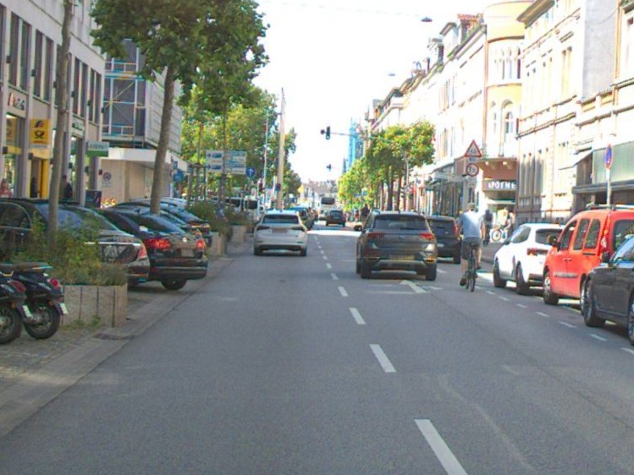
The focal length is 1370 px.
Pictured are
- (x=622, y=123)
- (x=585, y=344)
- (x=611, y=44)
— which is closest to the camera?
(x=585, y=344)

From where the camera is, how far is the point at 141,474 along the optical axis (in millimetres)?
8230

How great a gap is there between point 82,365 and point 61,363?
29 cm

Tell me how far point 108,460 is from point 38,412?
7.83 ft

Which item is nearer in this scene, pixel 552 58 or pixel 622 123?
pixel 622 123

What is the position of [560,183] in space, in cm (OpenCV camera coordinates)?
(1158, -244, 6439)

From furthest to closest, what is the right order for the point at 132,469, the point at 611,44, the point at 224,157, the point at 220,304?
the point at 224,157
the point at 611,44
the point at 220,304
the point at 132,469

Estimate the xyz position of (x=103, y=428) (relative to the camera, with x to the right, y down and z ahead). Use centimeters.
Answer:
(-152, 131, 991)

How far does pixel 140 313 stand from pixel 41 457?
478 inches

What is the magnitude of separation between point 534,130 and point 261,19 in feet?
138

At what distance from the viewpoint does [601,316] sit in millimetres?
20291

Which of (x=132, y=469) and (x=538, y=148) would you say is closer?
(x=132, y=469)

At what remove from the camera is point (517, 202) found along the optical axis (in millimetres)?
76244

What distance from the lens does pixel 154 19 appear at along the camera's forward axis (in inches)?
1175

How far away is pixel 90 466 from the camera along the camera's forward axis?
8.50 metres

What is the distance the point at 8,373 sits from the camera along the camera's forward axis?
42.5 feet

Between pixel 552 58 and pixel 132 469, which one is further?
pixel 552 58

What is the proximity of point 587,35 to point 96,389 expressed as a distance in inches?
2003

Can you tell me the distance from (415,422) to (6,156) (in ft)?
146

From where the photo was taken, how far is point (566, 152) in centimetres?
6321

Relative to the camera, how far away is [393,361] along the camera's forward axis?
47.8 ft

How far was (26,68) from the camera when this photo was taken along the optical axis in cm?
5692

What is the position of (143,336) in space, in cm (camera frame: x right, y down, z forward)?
(-216, 118, 1729)
